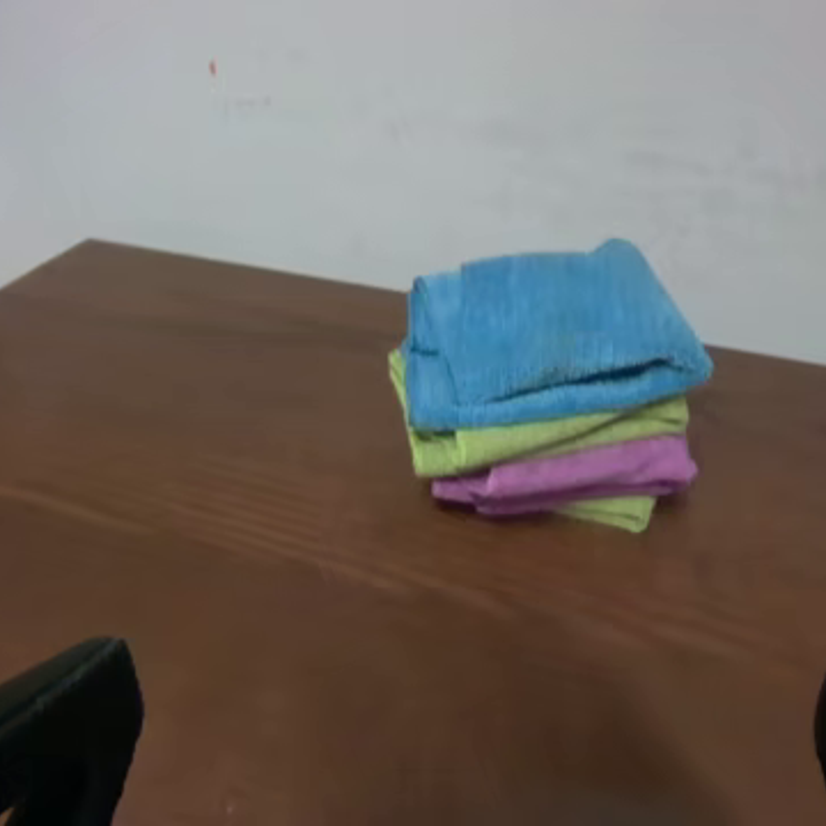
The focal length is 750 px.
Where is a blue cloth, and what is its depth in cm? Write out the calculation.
Position in the image: (549, 331)
Endpoints: (405, 354), (680, 316)
Span in pixels = sqrt((680 - 405)**2 + (354 - 316)**2) = 278 px
Physical span ~ 15.6 cm
Depth = focal length * physical span / span in pixels = 750 * 15.6 / 278 = 42.1 cm
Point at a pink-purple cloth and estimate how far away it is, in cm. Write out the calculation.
Position in the image: (645, 466)
Endpoints: (452, 502), (692, 460)
Span in pixels = sqrt((692 - 452)**2 + (502 - 460)**2) = 244 px
Physical span ~ 14.4 cm
Depth = focal length * physical span / span in pixels = 750 * 14.4 / 244 = 44.3 cm
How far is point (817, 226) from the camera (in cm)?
62.9
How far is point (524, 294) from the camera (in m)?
0.437
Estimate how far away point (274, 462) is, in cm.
49.9
